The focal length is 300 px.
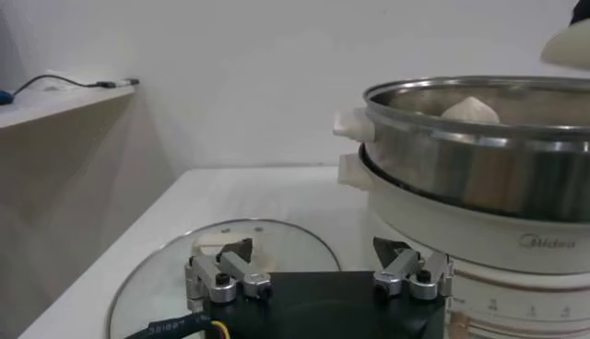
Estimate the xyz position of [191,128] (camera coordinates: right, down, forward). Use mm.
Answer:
(-252, -103, 714)

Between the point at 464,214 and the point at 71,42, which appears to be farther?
the point at 71,42

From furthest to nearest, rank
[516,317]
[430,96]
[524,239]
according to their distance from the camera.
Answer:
[430,96], [516,317], [524,239]

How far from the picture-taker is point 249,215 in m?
0.539

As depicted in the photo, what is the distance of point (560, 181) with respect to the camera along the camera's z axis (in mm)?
214

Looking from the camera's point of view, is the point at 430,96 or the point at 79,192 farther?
the point at 79,192

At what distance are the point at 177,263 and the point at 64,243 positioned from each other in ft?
2.146

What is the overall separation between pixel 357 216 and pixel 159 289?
1.043 feet

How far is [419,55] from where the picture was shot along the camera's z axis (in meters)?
0.626

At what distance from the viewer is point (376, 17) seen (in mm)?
602

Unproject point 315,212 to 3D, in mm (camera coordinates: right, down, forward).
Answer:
(31, 70, 536)

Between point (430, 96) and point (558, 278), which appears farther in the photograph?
point (430, 96)

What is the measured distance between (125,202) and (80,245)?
0.704 ft

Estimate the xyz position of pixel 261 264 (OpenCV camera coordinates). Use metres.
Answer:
(-0.044, 0.112, 0.366)

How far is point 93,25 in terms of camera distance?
0.637 meters

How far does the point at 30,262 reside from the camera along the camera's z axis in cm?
87.8

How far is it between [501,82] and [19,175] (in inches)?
42.13

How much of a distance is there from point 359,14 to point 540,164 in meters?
0.499

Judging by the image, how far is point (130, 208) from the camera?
0.799 m

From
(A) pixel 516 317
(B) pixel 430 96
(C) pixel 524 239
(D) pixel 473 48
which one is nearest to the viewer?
(C) pixel 524 239

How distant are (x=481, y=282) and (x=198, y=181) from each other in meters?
0.569

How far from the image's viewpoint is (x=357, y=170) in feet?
1.189

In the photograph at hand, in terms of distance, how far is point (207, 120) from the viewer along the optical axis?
0.704 metres
